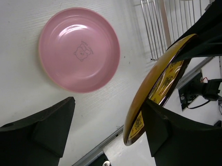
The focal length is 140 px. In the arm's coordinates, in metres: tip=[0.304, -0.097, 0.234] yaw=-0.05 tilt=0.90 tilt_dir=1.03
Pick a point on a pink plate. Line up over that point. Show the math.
Pink plate: pixel (79, 49)
Where the gripper would land: (66, 83)
Offset right in the image ≈ 0.037 m
Offset up in the image ≈ 0.081 m
Image right, in the arm's axes = (cos(yaw), sin(yaw)) = (cos(-0.05), sin(-0.05)) = (0.999, -0.050)
Image up, in the arm's axes = (-sin(yaw), cos(yaw)) = (0.050, 0.999)
Move = offset right × image right + offset up × image up = 0.037 × (0.999, -0.050) + 0.081 × (0.050, 0.999) = (0.041, 0.079) m
Target = tip + move = (0.304, -0.097) + (0.041, 0.079) = (0.345, -0.018) m
Length of the move = √(0.041² + 0.079²) = 0.089 m
Lined up before the move (within 0.02 m)? 0.089 ≥ 0.02, so no
